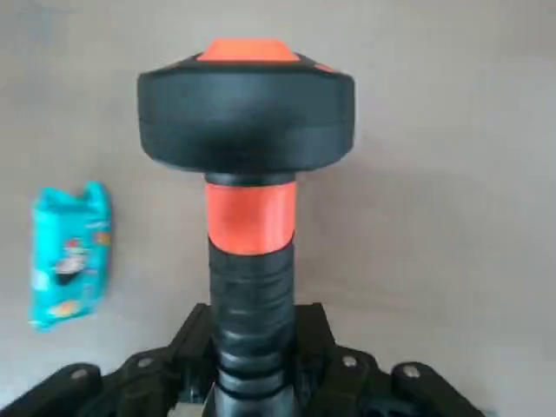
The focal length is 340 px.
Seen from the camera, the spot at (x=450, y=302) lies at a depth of 12.8 inches.
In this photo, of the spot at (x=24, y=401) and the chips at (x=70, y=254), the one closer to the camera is the spot at (x=24, y=401).
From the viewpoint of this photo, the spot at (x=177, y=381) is 4.0 inches away.
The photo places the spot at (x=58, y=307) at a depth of 11.3 inches.
